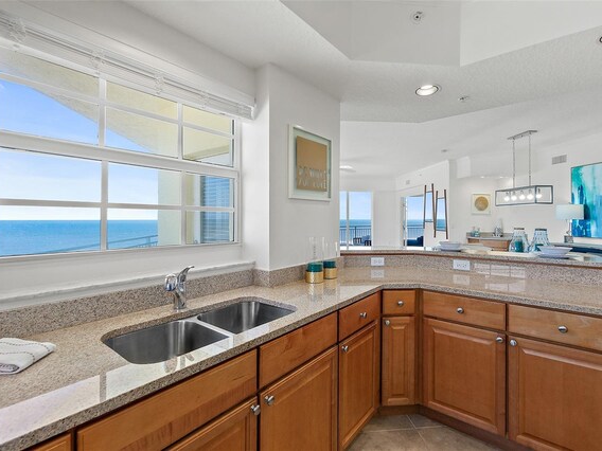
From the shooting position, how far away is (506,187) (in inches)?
257

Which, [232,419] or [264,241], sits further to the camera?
[264,241]

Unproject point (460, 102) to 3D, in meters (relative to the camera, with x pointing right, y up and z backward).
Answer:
(1.34, 1.03, -2.50)

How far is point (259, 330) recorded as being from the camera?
1.28 metres

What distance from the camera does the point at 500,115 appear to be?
3514mm

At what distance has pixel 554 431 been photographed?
1599 millimetres

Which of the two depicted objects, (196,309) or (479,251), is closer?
(196,309)

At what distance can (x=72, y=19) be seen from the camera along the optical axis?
1363mm

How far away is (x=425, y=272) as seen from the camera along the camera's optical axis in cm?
250

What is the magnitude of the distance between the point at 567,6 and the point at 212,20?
187 cm

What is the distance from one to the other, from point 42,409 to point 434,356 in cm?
203

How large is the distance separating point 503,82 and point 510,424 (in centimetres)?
224

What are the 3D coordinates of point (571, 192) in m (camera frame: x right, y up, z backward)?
(4.39, 0.54, -4.75)

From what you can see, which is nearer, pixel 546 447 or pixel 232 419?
pixel 232 419

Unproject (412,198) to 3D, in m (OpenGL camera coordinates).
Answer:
(3.24, 0.78, -8.66)

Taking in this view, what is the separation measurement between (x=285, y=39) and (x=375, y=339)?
1.92 m

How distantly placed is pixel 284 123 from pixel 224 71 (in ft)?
1.58

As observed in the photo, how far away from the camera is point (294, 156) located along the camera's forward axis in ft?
7.06

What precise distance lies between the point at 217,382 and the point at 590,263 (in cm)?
242

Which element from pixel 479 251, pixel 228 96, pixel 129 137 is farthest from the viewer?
pixel 479 251

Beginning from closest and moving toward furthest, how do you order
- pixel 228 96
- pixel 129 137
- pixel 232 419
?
1. pixel 232 419
2. pixel 129 137
3. pixel 228 96

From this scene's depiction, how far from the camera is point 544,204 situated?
5473mm

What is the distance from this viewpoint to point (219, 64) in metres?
1.91
